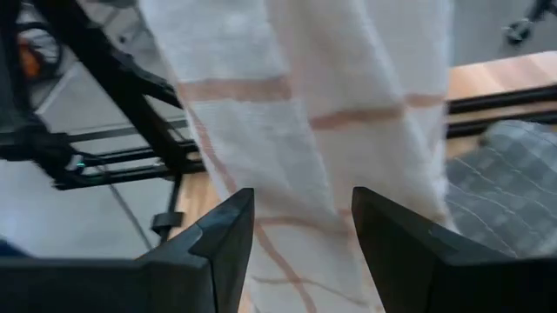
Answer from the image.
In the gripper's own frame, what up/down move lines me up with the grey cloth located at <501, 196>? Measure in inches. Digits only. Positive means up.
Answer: -4.3
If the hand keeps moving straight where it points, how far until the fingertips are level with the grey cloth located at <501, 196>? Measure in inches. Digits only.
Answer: 8.1
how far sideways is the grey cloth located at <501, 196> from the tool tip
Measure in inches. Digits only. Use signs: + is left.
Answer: -10.4
